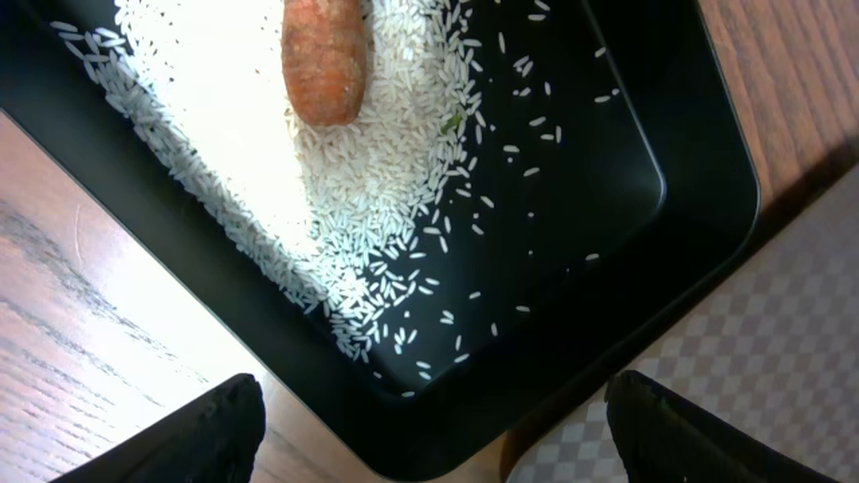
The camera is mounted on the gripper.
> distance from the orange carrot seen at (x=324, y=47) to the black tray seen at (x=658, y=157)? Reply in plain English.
From the orange carrot seen at (x=324, y=47) to the black tray seen at (x=658, y=157) it is 15.4 centimeters.
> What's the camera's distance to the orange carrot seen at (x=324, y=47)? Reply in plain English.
Measured from the camera, the orange carrot seen at (x=324, y=47) is 13.0 centimeters away.
